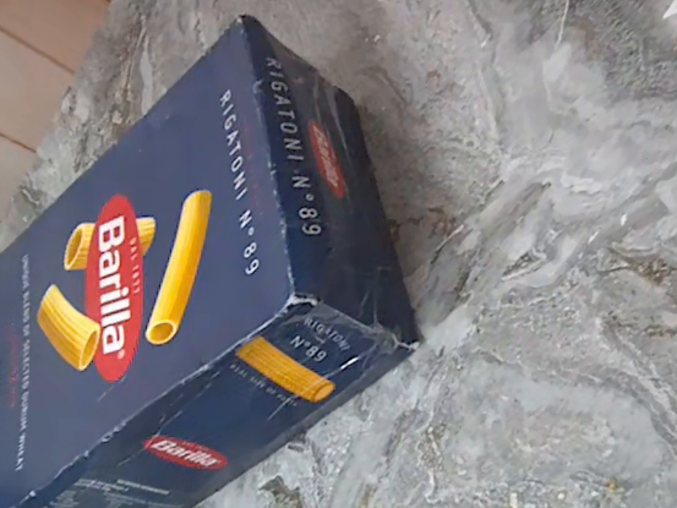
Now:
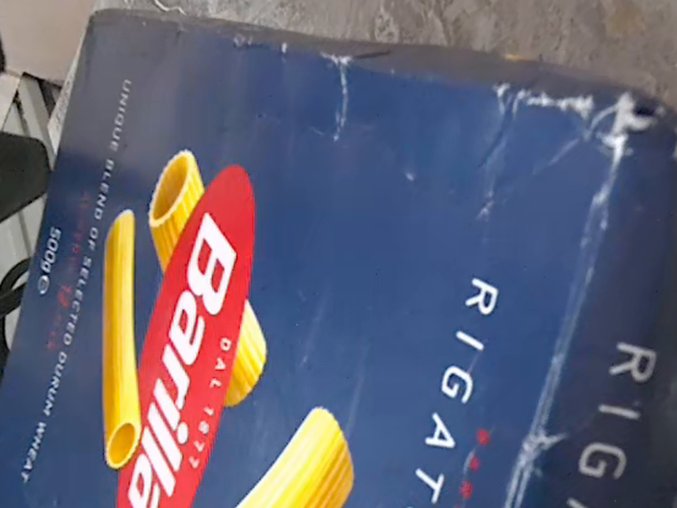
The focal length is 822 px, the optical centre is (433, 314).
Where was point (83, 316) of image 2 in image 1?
[33, 350]
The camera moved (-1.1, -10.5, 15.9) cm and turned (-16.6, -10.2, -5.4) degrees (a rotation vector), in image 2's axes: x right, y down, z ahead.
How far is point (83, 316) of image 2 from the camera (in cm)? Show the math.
Same point in image 1: (33, 350)
Lens distortion: small
Without the rotation = (33, 350) rotated by (16.6, 10.2, 5.4) degrees = (201, 83)
Parallax in y = 83 - 316 = -233 px
Pixels from centre = 83 - 314 = -231 px
Depth = (focal length * move down - pixels from centre * move ahead) / parallax = (822 * (-10.5) - (-231) * 15.9) / (-233) = (-8631 - (-3672.9)) / (-233) = -4958.1 / (-233) = 21.3 cm
